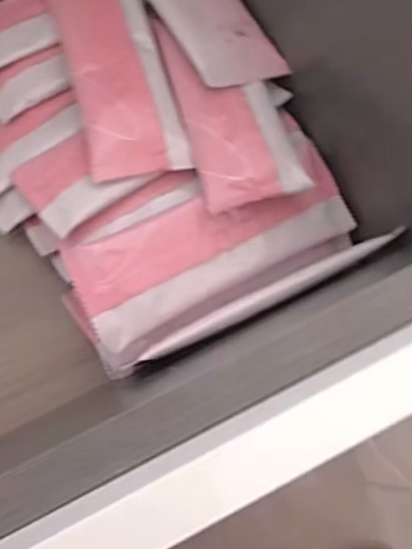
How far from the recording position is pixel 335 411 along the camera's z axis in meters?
0.186

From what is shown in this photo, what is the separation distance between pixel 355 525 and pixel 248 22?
394mm

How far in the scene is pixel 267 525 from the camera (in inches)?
19.30

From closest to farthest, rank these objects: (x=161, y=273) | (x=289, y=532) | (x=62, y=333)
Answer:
(x=161, y=273) → (x=62, y=333) → (x=289, y=532)

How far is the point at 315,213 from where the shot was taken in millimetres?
347

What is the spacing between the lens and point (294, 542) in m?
0.491

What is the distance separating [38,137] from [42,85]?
0.034 meters

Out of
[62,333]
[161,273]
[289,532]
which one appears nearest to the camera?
[161,273]

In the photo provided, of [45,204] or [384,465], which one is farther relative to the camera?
[384,465]

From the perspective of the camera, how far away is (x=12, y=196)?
1.113 ft

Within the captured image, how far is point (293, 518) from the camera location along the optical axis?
1.622 feet

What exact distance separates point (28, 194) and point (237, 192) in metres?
0.117

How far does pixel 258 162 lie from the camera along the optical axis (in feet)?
1.047

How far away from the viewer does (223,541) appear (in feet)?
1.578

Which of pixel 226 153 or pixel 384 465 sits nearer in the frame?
pixel 226 153

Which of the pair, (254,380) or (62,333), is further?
(62,333)

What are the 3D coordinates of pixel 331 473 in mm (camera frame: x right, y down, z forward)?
(102, 163, 505)

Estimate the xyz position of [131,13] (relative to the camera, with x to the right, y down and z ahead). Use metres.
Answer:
(-0.045, -0.157, 0.349)

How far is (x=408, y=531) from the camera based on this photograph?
20.15 inches

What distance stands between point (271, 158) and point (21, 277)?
16.7cm

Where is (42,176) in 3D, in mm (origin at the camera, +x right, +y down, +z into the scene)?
(-93, -56, 330)

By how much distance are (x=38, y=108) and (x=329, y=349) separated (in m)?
0.236

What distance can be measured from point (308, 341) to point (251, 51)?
0.199m
